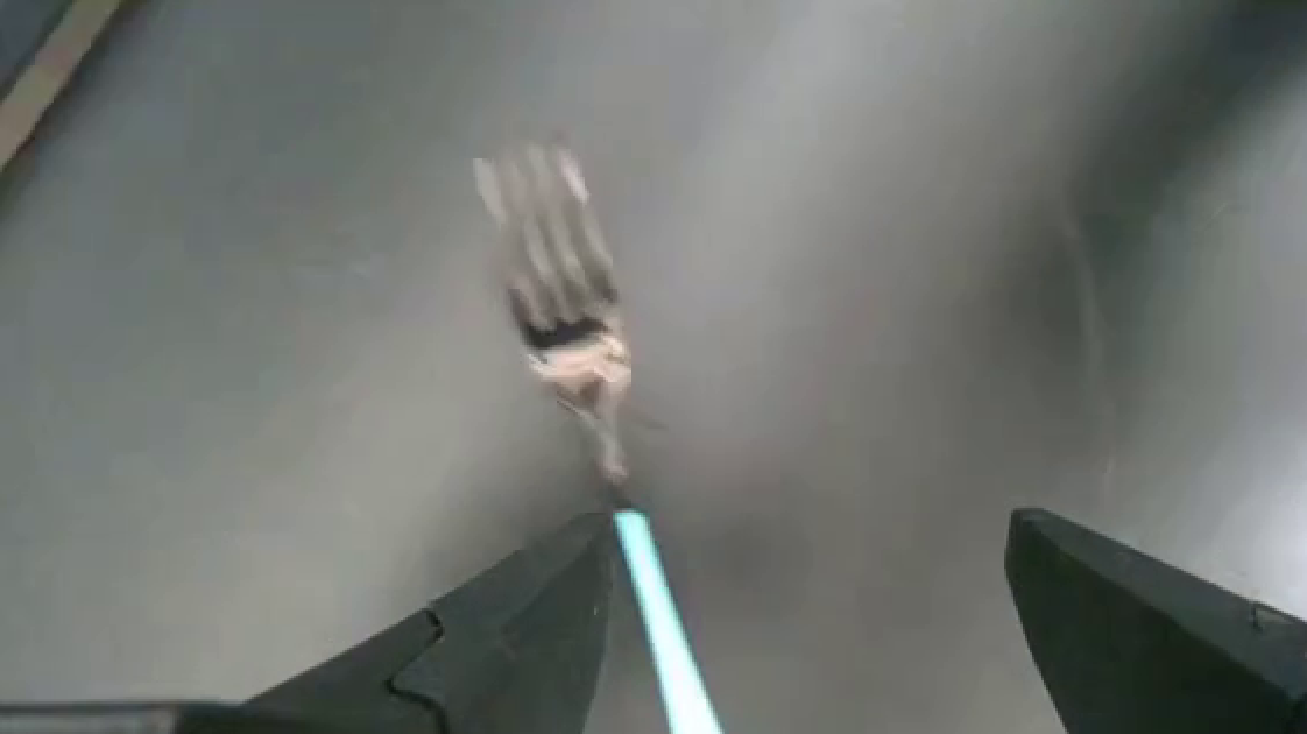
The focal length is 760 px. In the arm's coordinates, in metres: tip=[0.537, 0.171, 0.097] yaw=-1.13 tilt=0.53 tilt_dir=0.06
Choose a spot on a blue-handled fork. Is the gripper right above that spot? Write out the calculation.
Blue-handled fork: pixel (658, 607)
Where the gripper would land: (742, 540)
Error right in the picture ≈ -0.018 m
Error up in the picture ≈ -0.014 m
Picture right, in the arm's axes = (cos(yaw), sin(yaw)) = (cos(-1.13), sin(-1.13)) = (0.427, -0.904)
Picture up, in the arm's axes = (-sin(yaw), cos(yaw)) = (0.904, 0.427)
Move = error right × picture right + error up × picture up = -0.018 × (0.427, -0.904) + (-0.014) × (0.904, 0.427) = (-0.020, 0.010) m
Target = tip + move = (0.537, 0.171) + (-0.020, 0.010) = (0.517, 0.181) m
Length of the move = √((-0.020)² + 0.010²) = 0.022 m
Lined up (within 0.02 m)? 0.022 ≥ 0.02, so no
